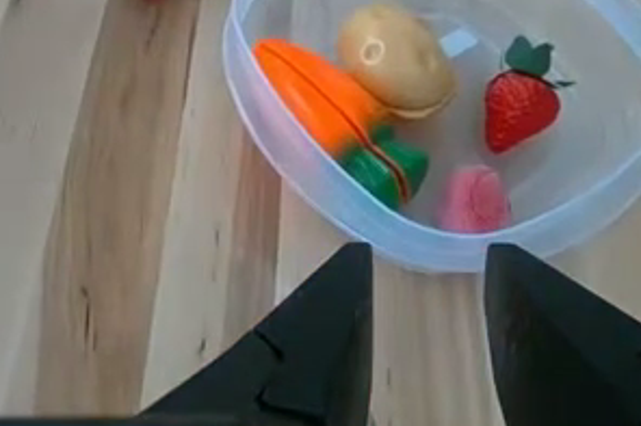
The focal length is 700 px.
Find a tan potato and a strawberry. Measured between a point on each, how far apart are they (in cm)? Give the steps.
Tan potato: pixel (395, 57), depth ≈ 28.4 cm
Strawberry: pixel (518, 96), depth ≈ 29.1 cm
Offset in the image plane ≈ 5.4 cm
Depth offset = 29.1 - 28.4 = 0.7 cm
Distance = √(offset in the image plane² + depth offset²) = √(5.4² + 0.7²) = 5.4 cm
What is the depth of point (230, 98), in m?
0.317
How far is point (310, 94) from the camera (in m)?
0.272
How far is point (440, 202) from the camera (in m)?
0.294
